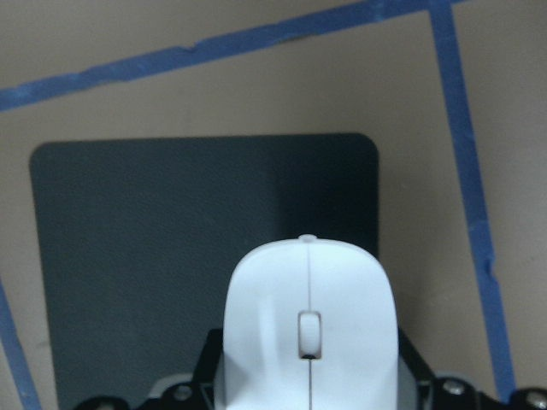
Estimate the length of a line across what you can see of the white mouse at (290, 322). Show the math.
Physical size: about 5.6 cm
Edges: (224, 322), (396, 322)
Apparent size = 396 - 224 = 172 px
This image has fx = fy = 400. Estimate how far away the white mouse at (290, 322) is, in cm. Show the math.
Distance from the camera = focal length * physical size / apparent size = 400 * 5.6 / 172 = 13.0 cm
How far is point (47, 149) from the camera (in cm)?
18.9
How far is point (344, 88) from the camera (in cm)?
18.0
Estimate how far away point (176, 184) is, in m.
0.187
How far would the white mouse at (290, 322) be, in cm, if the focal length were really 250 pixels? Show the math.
Distance from the camera = focal length * physical size / apparent size = 250 * 5.6 / 172 = 8.1 cm
